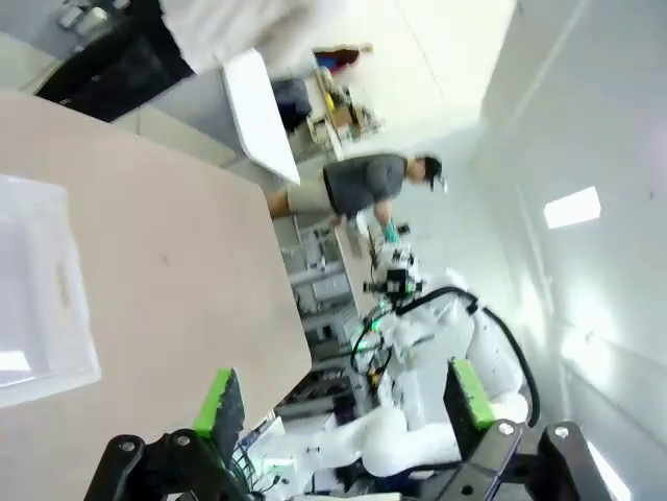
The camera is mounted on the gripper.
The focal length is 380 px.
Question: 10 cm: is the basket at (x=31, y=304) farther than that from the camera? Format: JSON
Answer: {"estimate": true}

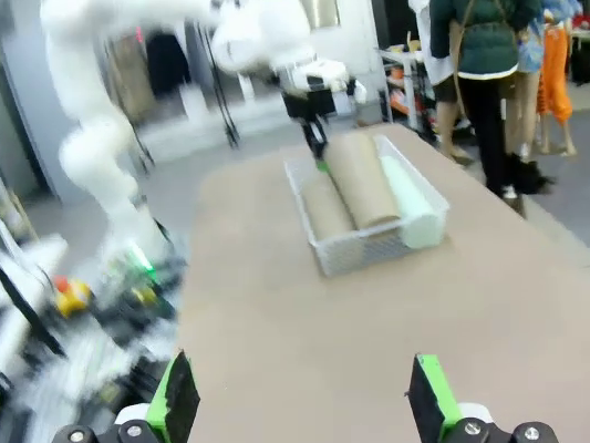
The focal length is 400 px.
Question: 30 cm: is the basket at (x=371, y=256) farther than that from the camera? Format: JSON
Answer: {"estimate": true}

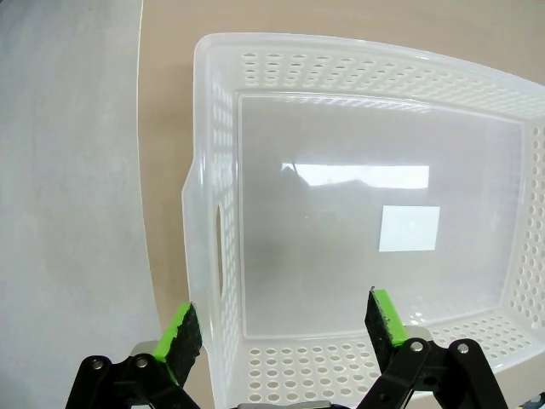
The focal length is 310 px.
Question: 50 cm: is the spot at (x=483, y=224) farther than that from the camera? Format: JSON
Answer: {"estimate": false}

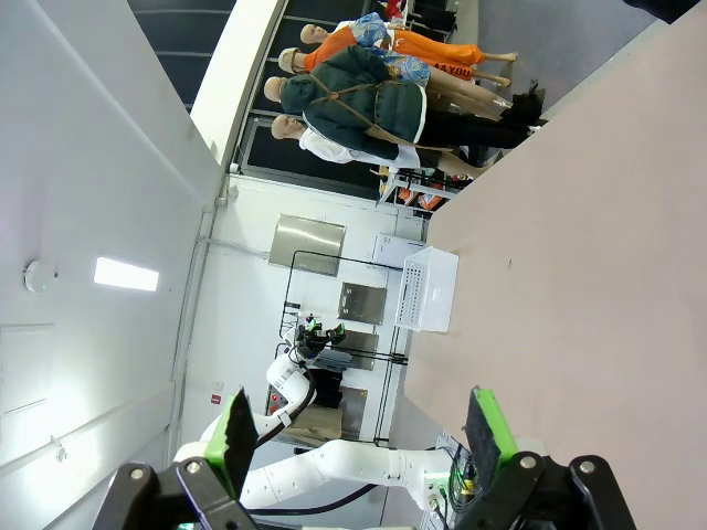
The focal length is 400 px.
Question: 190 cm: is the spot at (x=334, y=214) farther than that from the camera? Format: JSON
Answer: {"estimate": true}

